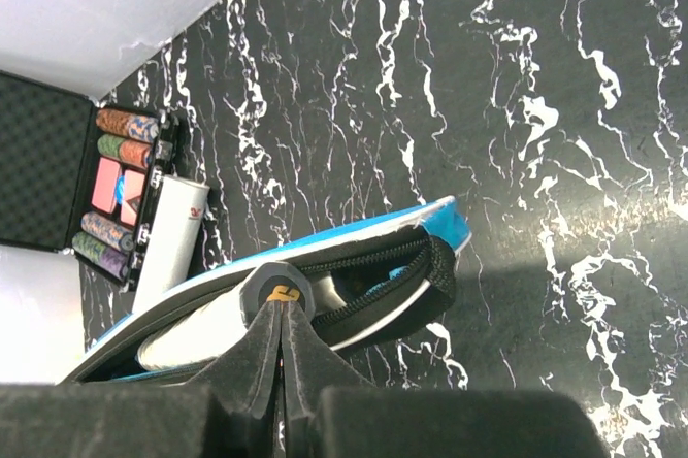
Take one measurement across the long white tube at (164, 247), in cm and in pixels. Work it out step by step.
Physical size ≈ 6.9 cm
Endpoints: (147, 243), (192, 254)
Apparent size = √((192 - 147)² + (254 - 243)²) = 46 px
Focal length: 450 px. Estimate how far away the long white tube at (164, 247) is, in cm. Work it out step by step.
Distance from the camera = focal length · physical size / apparent size = 450 · 6.9 / 46 = 67.5 cm
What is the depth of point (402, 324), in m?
0.172
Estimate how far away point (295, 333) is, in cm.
11.0
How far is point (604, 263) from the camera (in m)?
0.361
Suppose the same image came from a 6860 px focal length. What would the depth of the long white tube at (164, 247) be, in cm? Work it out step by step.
Distance from the camera = focal length · physical size / apparent size = 6860 · 6.9 / 46 = 1029.0 cm
